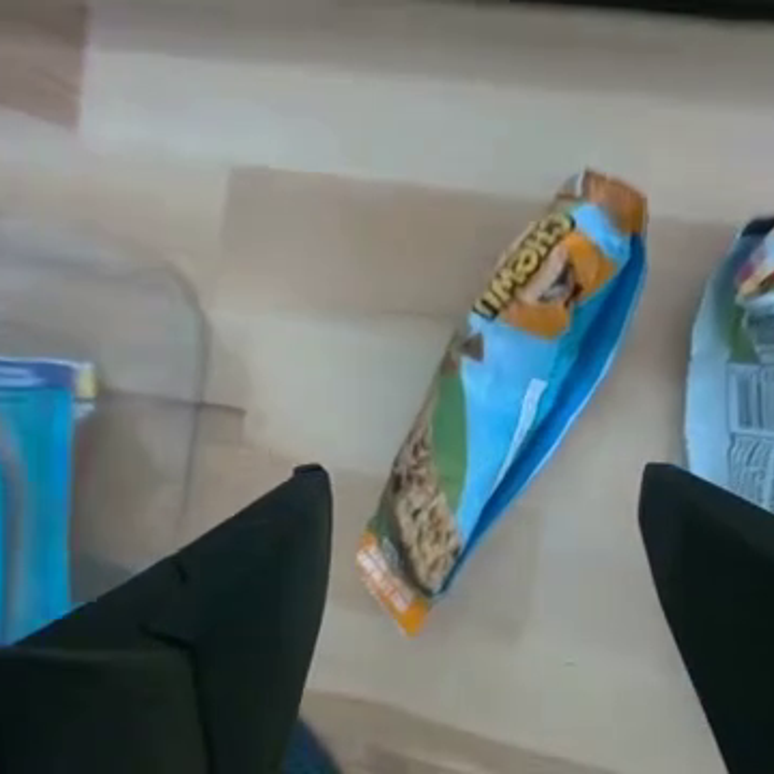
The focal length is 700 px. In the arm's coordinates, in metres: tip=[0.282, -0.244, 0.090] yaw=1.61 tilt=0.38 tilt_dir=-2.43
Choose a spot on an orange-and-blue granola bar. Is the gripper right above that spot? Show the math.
Orange-and-blue granola bar: at (506, 388)
Where the gripper would land: (548, 431)
Gap right in the picture ≈ -0.010 m
Gap up in the picture ≈ 0.012 m
Picture right, in the arm's axes = (cos(yaw), sin(yaw)) = (cos(1.61), sin(1.61)) = (-0.039, 0.999)
Picture up, in the arm's axes = (-sin(yaw), cos(yaw)) = (-0.999, -0.039)
Move = gap right × picture right + gap up × picture up = -0.010 × (-0.039, 0.999) + 0.012 × (-0.999, -0.039) = (-0.012, -0.010) m
Goal = tip + move = (0.282, -0.244) + (-0.012, -0.010) = (0.270, -0.254) m
Length of the move = √((-0.012)² + (-0.010)²) = 0.016 m
Lined up (within 0.02 m)? 0.016 < 0.02, so yes
